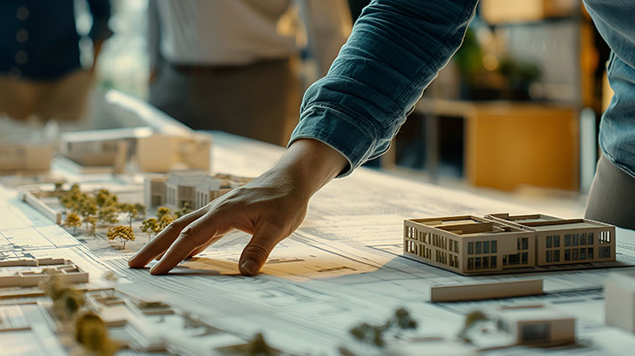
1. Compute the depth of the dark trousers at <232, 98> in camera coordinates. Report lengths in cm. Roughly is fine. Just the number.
297
